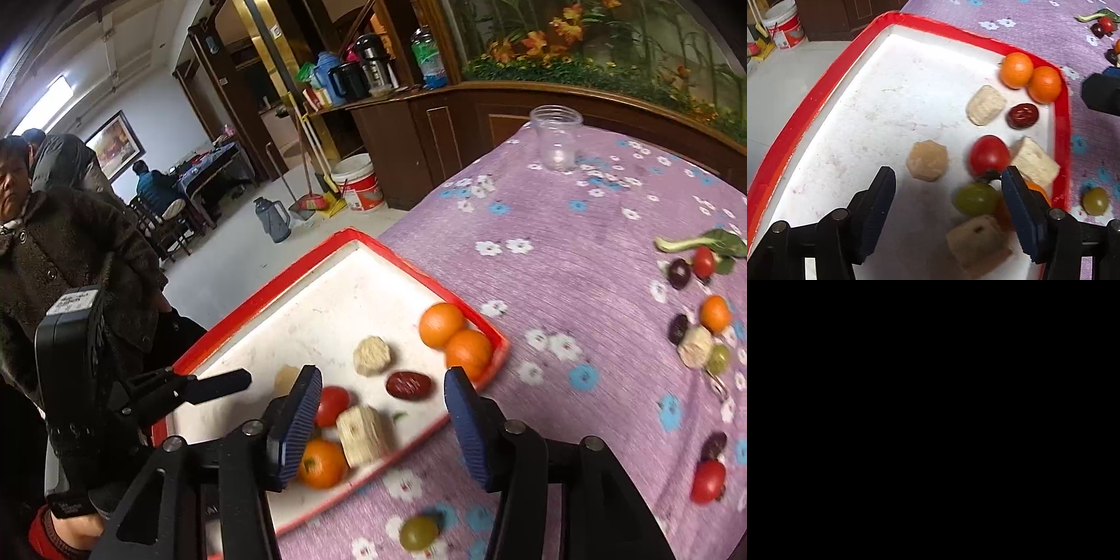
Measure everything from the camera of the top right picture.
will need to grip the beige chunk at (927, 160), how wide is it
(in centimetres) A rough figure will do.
3 centimetres
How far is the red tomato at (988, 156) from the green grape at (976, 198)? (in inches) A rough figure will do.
1 inch
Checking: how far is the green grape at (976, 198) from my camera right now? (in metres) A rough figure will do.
0.13 metres
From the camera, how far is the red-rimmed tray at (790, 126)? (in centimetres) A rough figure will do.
13 centimetres
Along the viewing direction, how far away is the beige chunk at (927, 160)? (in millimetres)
142 millimetres
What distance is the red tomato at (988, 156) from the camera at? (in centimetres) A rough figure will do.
14 centimetres
